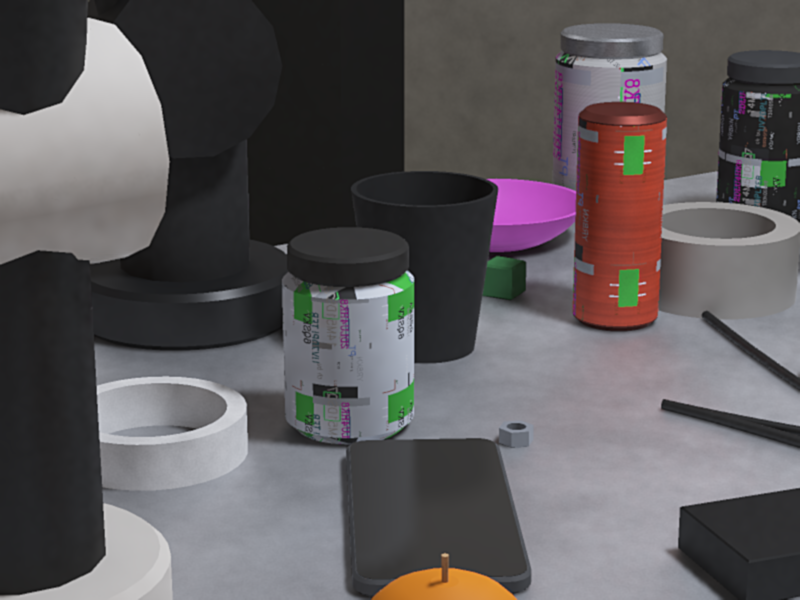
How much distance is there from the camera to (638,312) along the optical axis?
109.1 centimetres

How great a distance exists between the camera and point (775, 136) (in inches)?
48.91

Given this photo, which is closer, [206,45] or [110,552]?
[110,552]

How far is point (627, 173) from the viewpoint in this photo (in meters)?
1.062

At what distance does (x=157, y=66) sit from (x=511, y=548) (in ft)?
1.257

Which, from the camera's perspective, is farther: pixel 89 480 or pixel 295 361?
pixel 295 361

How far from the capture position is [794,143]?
1.246 m

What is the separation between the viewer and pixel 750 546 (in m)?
0.758

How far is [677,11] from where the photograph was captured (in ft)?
11.747

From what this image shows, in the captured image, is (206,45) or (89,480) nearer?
(89,480)

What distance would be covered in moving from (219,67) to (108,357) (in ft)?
0.599

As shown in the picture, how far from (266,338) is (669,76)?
265.7cm

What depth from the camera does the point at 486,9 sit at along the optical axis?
144.86 inches

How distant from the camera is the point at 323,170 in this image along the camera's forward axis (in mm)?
2690

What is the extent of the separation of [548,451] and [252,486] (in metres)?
0.154

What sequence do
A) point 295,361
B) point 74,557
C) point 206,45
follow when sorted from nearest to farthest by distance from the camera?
point 74,557 < point 295,361 < point 206,45

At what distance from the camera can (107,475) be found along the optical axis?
2.849ft

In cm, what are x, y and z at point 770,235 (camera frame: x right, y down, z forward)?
(23.3, -4.1, 112.6)

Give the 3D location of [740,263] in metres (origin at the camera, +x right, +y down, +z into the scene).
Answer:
(0.211, -0.023, 1.108)

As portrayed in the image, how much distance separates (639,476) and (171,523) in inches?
9.10

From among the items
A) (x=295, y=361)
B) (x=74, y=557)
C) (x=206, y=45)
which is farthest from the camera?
(x=206, y=45)

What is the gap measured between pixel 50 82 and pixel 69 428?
13.5cm

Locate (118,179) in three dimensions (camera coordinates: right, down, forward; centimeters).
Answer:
(-10.3, -4.4, 65.4)
